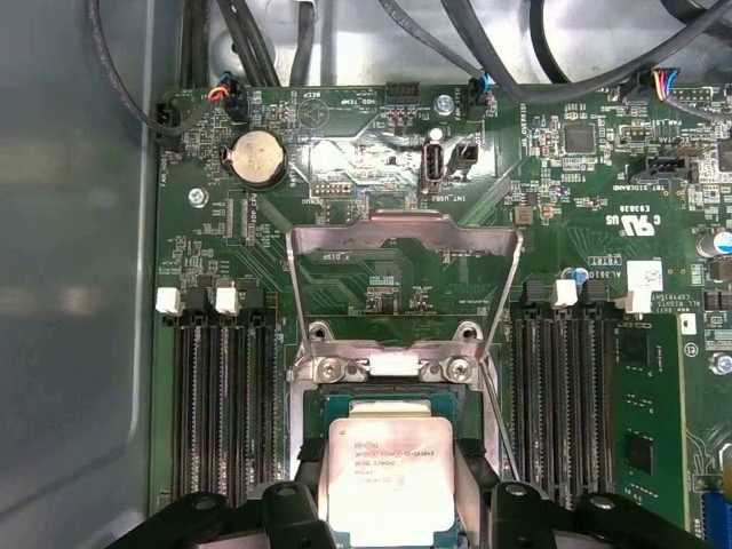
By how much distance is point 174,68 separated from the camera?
0.19 metres

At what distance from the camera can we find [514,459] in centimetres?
16.3

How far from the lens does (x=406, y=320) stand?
0.17 meters

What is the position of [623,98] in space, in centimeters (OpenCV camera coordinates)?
(9.9, -6.9, 17.1)

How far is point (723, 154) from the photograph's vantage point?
171 mm

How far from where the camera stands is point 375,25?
19.2 centimetres

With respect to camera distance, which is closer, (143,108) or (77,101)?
(77,101)

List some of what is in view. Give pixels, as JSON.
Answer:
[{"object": "cpu cover", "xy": [400, 231]}]

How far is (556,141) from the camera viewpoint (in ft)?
0.57

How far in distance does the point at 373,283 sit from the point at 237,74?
0.354 feet

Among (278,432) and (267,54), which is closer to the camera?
(278,432)

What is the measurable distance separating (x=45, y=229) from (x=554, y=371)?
0.544 feet

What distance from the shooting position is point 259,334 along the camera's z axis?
0.17 metres

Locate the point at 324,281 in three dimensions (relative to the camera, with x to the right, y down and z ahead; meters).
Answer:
(-0.015, 0.001, 0.170)

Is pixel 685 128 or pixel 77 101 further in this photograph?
pixel 685 128

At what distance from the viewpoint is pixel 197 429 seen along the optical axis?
166 mm

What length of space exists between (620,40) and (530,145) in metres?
0.07

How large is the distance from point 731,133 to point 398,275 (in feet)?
0.46
